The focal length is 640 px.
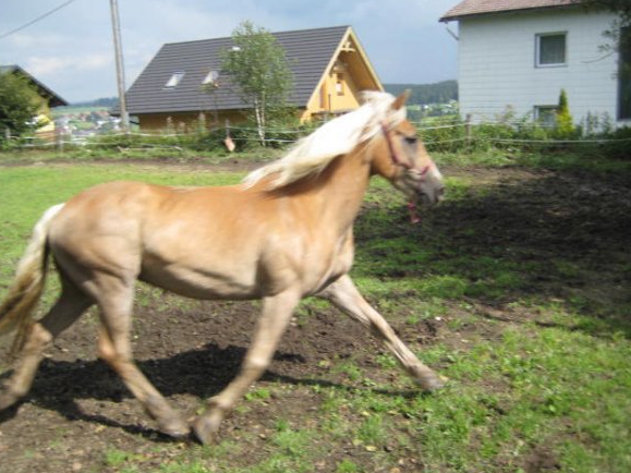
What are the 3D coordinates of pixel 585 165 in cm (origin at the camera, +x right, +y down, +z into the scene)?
(598, -158, 1421)

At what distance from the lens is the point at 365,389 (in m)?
4.55

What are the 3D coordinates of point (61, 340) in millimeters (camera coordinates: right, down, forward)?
(-2169, 889, 5466)

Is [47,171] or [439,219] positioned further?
[47,171]

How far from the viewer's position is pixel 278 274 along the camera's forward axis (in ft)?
12.7

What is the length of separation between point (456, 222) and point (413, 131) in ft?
18.1

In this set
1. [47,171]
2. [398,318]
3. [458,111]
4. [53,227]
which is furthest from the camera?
[458,111]

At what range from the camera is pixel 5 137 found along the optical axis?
82.6 feet

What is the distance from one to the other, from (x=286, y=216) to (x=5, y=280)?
179 inches

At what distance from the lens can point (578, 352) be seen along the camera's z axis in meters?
4.85

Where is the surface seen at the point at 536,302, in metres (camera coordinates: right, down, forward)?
(2.06, 0.61, 5.98)

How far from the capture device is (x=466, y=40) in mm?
24365

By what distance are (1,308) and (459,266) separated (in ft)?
15.8

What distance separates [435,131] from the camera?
1771 centimetres

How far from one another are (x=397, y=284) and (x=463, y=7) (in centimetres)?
2053

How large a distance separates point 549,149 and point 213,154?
9859 millimetres

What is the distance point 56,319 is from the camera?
428cm

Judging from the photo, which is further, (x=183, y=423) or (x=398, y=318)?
(x=398, y=318)

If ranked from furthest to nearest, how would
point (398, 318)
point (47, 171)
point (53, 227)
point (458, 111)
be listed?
point (458, 111)
point (47, 171)
point (398, 318)
point (53, 227)

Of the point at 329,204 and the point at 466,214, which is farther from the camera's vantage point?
the point at 466,214

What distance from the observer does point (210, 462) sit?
3.73 m

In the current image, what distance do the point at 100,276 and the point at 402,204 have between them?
7.63m

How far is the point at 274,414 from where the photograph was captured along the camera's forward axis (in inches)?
168
